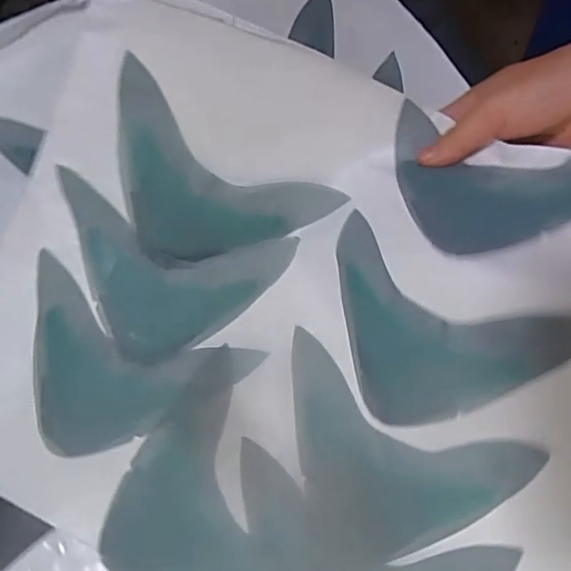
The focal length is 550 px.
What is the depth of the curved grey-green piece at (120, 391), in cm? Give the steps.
Endpoints: (55, 257), (55, 452)
True span: about 14.0 cm
Apparent span = 452 - 257 = 195 px
Distance from the camera = focal length * true span / apparent span = 550 * 14.0 / 195 = 39.5 cm
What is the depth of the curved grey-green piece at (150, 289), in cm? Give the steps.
Endpoints: (58, 170), (297, 245)
True span: about 18.7 cm
Apparent span = sqrt((297 - 58)^2 + (245 - 170)^2) = 250 px
Distance from the camera = focal length * true span / apparent span = 550 * 18.7 / 250 = 41.1 cm
